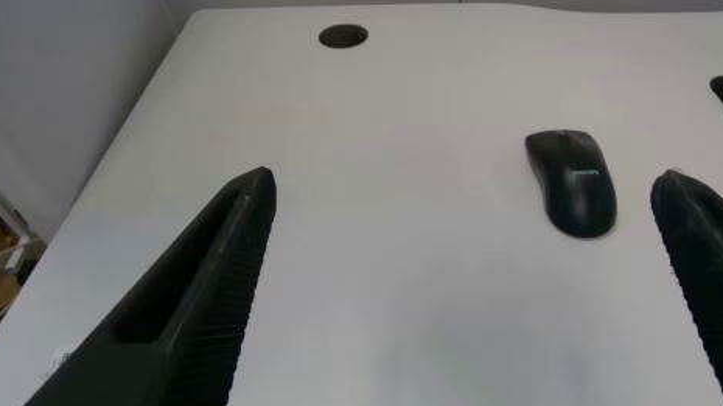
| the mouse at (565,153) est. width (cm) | 5.1 |
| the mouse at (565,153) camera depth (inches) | 15.8 |
